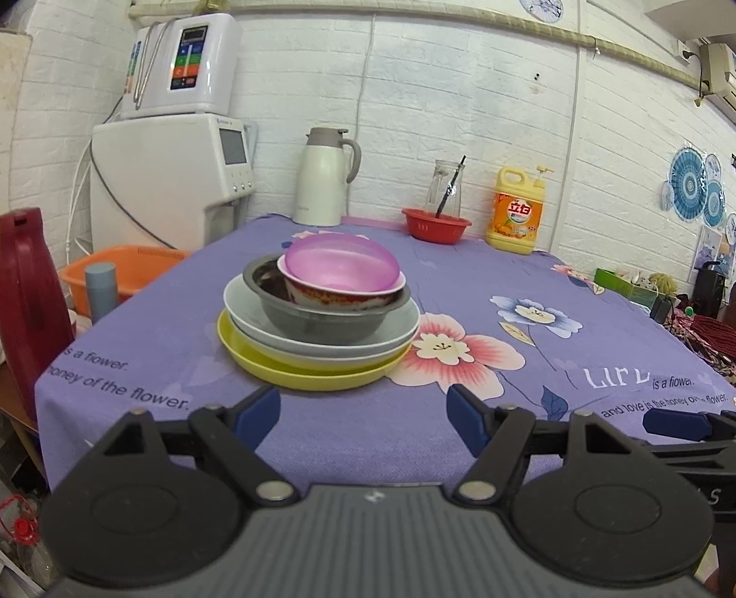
Question: Which is farther from the spot the photo was taken from, the pink bowl at (342, 262) or the yellow plate at (293, 371)?
Answer: Of the pink bowl at (342, 262) and the yellow plate at (293, 371), the more distant from the viewpoint is the pink bowl.

Question: The purple flowered tablecloth at (460, 285) or the red basket at (435, 224), farther from camera?
Answer: Ranking the purple flowered tablecloth at (460, 285) and the red basket at (435, 224) by depth, the farther comes out as the red basket.

Question: Give an estimate of the distance between the yellow detergent bottle at (518, 211) and the yellow plate at (293, 371). Measure in mm. No need to be exact.
Answer: In the real scene, the yellow detergent bottle at (518, 211) and the yellow plate at (293, 371) are separated by 836 millimetres, point to point.

Question: Tell me which of the point at (561, 473) and the yellow detergent bottle at (518, 211) sits nearer to the lens.
Answer: In this photo, of the point at (561, 473) and the yellow detergent bottle at (518, 211), the one closer to the camera is the point at (561, 473).

Question: Compute the depth of the orange basin at (122, 271) in camera coordinates. Measure in mm. No need to be exact.
Answer: Measured from the camera, the orange basin at (122, 271) is 730 millimetres away.

Question: Camera-to-red-and-white bowl at (321, 295) range? Measure in mm. No need to be exact.
Answer: Looking through the camera, the red-and-white bowl at (321, 295) is about 261 millimetres away.

Question: Which is the far one, the dark grey metal bowl at (316, 322) or the white thermos jug at (323, 176)?
Answer: Of the dark grey metal bowl at (316, 322) and the white thermos jug at (323, 176), the one sitting further away is the white thermos jug.

